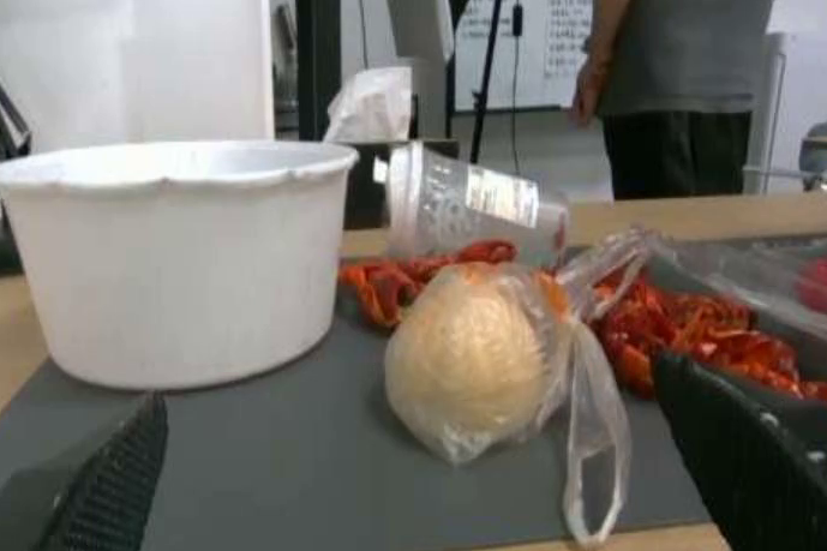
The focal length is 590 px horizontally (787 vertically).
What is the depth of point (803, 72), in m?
2.572
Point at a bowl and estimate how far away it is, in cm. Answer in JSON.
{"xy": [177, 262], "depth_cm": 29.7}
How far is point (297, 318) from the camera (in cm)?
34.9
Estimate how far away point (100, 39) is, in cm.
71.7
